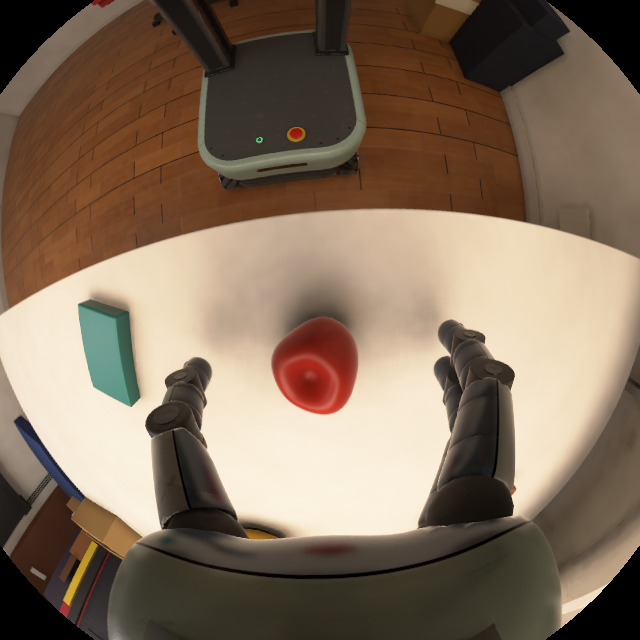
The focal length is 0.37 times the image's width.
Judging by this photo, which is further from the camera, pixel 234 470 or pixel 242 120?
pixel 242 120

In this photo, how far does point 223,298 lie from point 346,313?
0.08 metres

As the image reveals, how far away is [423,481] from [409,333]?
0.641ft

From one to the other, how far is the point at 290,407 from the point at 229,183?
2.557ft

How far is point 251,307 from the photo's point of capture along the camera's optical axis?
14.8 centimetres

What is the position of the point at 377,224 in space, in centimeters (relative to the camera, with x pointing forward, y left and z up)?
(13.2, -3.5, 5.8)

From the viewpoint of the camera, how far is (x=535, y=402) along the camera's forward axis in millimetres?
180

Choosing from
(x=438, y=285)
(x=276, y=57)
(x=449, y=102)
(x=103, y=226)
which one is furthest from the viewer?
(x=103, y=226)

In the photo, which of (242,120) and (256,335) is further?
(242,120)

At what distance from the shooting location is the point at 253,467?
0.20 meters

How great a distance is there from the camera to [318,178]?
710 mm

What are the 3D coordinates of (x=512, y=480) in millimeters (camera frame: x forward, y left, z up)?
(29, -40, -33)

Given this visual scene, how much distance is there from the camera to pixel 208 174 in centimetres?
72.5

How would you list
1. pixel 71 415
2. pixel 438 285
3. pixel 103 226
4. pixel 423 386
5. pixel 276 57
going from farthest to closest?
pixel 103 226 > pixel 276 57 > pixel 71 415 > pixel 423 386 > pixel 438 285

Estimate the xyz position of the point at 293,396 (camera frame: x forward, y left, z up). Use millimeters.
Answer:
(115, 13, -39)

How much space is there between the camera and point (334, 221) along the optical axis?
131 mm

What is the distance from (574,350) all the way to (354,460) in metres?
0.29

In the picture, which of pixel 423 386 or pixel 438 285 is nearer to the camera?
pixel 438 285

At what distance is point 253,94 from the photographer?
0.43 m

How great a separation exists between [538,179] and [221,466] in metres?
1.40

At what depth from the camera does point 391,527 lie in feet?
0.83

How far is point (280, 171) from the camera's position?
0.58 metres

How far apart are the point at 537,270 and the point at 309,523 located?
0.39 metres
